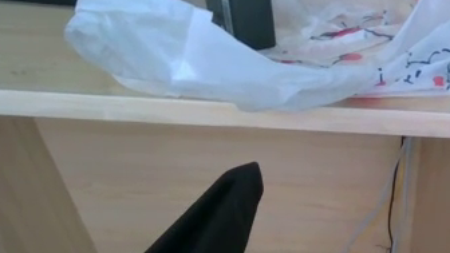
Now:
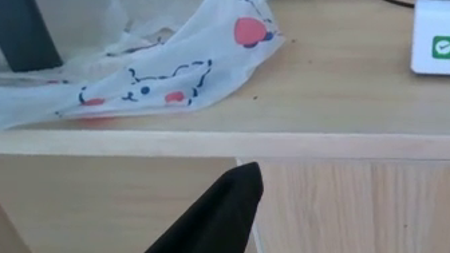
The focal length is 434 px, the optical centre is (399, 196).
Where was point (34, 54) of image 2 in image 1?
[261, 33]
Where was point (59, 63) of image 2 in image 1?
[274, 43]
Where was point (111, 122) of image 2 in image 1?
[382, 102]
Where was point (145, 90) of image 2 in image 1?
[418, 73]
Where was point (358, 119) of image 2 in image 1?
out of view
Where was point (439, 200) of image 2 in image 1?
out of view
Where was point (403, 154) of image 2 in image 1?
out of view
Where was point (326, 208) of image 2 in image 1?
out of view
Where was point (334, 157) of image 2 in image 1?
out of view
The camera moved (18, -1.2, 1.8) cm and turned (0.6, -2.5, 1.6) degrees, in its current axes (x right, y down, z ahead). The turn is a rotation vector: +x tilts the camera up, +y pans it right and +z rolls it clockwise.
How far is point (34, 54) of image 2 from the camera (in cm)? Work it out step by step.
Match in image 1: (261, 33)
Lens distortion: small
Without the rotation = (261, 33) rotated by (-0.6, 2.5, -1.6) degrees = (278, 44)
Shift in x = 278 - 34 = 244 px
Pixels from centre = 278 - 399 = -121 px
Depth = (focal length · move right - pixels from centre · move ahead) / shift = (434 · 18 - (-121) · 1.8) / 244 = (7812 - (-217.8)) / 244 = 8029.8 / 244 = 32.9 cm
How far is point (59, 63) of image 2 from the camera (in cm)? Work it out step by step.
Match in image 1: (274, 43)
Lens distortion: small
Without the rotation = (274, 43) rotated by (-0.6, 2.5, -1.6) degrees = (291, 53)
Shift in x = 291 - 59 = 232 px
Pixels from centre = 291 - 399 = -108 px
Depth = (focal length · move right - pixels from centre · move ahead) / shift = (434 · 18 - (-108) · 1.8) / 232 = (7812 - (-194.4)) / 232 = 8006.4 / 232 = 34.5 cm
